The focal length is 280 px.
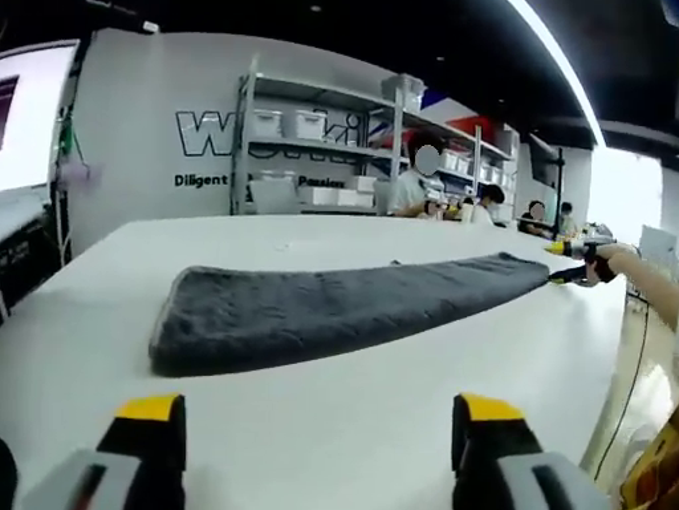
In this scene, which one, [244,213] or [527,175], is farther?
[527,175]

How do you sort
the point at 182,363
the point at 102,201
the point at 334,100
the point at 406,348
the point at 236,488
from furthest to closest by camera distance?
the point at 334,100, the point at 102,201, the point at 406,348, the point at 182,363, the point at 236,488

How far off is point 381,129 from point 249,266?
10.735ft

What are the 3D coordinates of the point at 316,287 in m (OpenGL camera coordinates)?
(-0.028, -0.039, -0.339)

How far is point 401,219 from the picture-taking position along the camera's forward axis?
4.232ft

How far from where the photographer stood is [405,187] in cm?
173.3

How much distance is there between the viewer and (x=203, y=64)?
2047mm

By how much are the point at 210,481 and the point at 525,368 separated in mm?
266

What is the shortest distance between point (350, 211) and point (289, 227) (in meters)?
1.95

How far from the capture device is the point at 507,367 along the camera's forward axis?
209mm

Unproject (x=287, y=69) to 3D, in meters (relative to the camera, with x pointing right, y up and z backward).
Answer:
(-0.543, 2.012, -2.505)

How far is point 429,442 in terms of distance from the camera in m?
0.13

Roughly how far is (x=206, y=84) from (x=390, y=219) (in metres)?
2.32

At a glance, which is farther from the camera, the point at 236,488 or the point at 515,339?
the point at 515,339

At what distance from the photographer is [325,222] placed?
3.319 feet

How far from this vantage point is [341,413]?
159mm

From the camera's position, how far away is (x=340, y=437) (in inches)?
5.45

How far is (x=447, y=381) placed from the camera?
19.3 centimetres

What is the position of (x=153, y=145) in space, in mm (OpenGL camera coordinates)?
(-1706, 1046, -2022)

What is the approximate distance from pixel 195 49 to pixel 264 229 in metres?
2.59

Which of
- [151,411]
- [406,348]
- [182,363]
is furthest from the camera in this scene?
[406,348]

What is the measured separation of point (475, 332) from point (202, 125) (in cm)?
279.4
